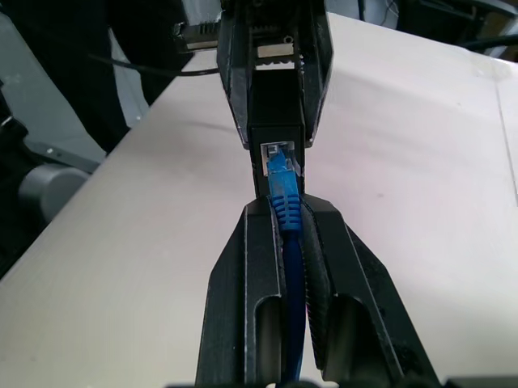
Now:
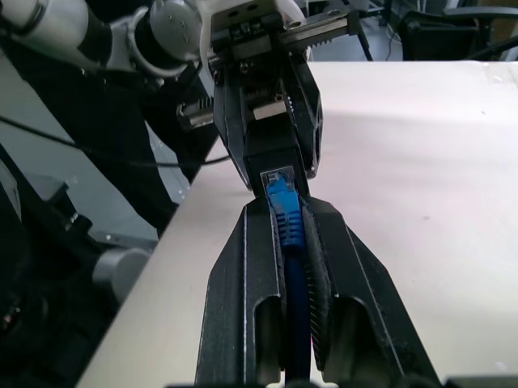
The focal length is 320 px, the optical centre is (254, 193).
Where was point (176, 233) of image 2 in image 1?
[122, 159]
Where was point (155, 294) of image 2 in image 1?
[87, 222]
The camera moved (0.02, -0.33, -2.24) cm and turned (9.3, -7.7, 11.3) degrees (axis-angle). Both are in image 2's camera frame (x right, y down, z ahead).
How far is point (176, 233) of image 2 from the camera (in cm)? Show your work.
In image 1: (122, 159)
Lens distortion: small
With the camera's turn undone = (122, 159) rotated by (-9.3, 7.7, -11.3) degrees = (171, 232)
Shift in x = 171 - 176 = -5 px, too small to triangulate
Depth: about 31.8 cm
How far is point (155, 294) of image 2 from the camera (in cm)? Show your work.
In image 1: (87, 222)
Lens distortion: small
With the camera's turn undone = (87, 222) rotated by (-9.3, 7.7, -11.3) degrees = (147, 300)
Shift in x = 147 - 155 = -8 px, too small to triangulate
Depth: about 27.0 cm
